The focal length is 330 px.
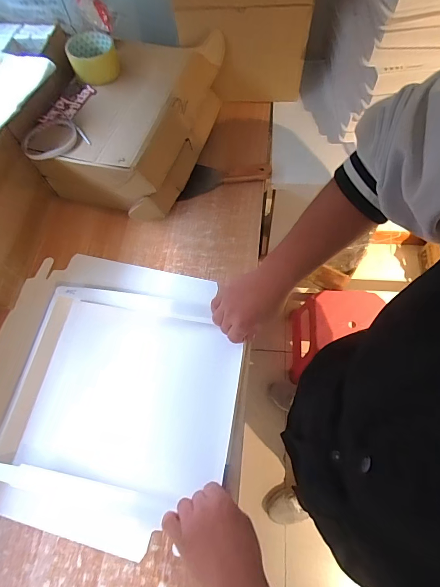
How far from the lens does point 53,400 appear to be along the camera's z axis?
0.490 metres

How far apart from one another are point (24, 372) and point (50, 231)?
0.244 m

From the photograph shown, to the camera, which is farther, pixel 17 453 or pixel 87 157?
pixel 87 157

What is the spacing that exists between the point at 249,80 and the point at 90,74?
31.2 centimetres

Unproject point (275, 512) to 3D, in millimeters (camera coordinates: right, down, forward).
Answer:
(179, 709, 1082)

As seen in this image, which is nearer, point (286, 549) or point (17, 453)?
point (17, 453)

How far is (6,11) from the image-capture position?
56.3 centimetres

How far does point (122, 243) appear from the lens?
60.8 cm

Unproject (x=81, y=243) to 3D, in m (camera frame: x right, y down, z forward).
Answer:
(-0.250, -0.090, 0.603)

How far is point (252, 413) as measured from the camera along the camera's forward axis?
122.1 cm

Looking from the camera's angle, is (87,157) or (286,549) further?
(286,549)

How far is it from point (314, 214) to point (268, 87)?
493mm

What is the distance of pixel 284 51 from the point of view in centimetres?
64.8

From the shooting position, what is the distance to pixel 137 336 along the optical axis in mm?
531

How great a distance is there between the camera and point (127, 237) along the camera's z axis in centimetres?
61.2

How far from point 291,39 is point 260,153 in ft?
0.686

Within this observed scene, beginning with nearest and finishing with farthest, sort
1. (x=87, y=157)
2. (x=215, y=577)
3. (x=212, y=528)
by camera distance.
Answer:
(x=215, y=577) < (x=212, y=528) < (x=87, y=157)

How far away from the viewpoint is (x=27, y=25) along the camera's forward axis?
22.73 inches

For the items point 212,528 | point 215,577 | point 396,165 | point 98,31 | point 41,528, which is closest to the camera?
point 396,165

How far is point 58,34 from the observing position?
0.588 metres

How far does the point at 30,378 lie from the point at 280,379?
37.01 inches

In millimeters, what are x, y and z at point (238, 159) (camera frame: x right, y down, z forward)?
(41, -300, 746)

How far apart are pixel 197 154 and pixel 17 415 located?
53.9cm
